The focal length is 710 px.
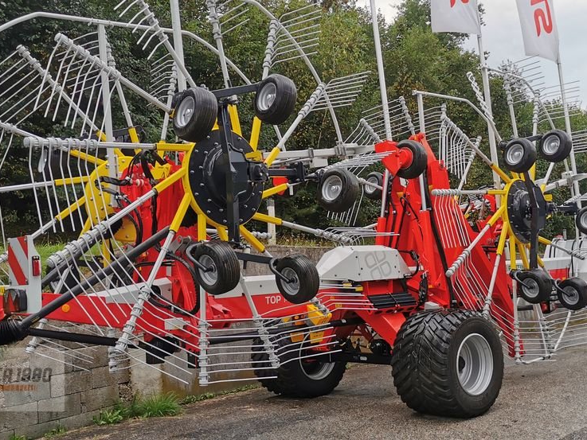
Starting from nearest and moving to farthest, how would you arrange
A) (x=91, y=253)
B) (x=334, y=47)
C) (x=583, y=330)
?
(x=91, y=253) < (x=583, y=330) < (x=334, y=47)

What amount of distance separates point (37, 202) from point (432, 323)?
325 centimetres

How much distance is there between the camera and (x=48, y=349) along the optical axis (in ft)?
20.8

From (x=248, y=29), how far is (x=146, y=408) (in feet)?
33.3

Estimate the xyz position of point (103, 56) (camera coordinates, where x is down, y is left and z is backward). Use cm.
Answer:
(-134, 153, -596)

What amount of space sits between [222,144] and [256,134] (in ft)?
1.46

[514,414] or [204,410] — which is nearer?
[514,414]

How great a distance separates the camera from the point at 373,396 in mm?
7439

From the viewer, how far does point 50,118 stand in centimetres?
1164

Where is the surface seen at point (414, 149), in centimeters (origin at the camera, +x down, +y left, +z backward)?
(-68, -117, -680)

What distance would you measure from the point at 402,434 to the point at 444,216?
2.47 metres

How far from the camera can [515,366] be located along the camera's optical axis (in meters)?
8.79

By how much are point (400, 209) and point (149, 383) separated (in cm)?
309

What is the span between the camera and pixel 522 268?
8.01 m

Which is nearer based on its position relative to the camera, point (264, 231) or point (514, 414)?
point (514, 414)

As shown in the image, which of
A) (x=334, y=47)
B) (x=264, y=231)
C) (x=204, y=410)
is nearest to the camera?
(x=204, y=410)

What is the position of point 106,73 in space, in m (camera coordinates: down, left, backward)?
(-1.09, 1.39, -5.46)

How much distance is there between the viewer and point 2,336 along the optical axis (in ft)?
15.8

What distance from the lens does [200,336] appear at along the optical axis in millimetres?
5244

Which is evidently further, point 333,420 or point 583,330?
point 583,330

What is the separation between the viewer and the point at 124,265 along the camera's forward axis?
5551mm

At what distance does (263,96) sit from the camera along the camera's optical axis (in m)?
5.26

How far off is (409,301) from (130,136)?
3.03 meters
